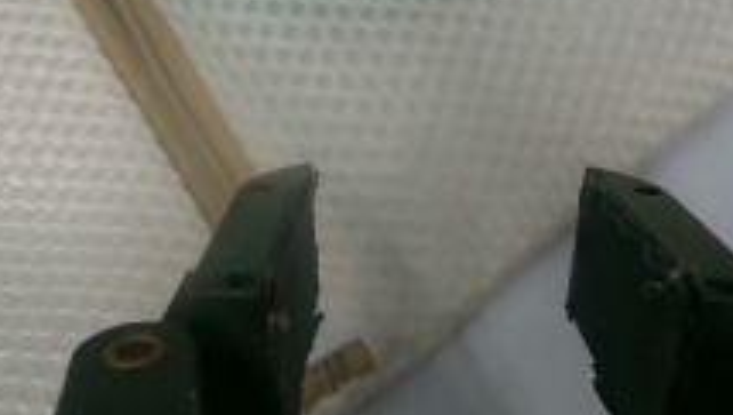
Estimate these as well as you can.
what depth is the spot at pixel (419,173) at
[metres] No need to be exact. 0.14 m.
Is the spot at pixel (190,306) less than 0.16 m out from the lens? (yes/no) Yes.
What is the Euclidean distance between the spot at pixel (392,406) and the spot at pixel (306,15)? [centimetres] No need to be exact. 8 cm.
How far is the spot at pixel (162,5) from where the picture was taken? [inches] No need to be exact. 6 in.
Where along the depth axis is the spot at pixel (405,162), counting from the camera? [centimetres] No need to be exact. 14 cm.
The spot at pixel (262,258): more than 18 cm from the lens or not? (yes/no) No.
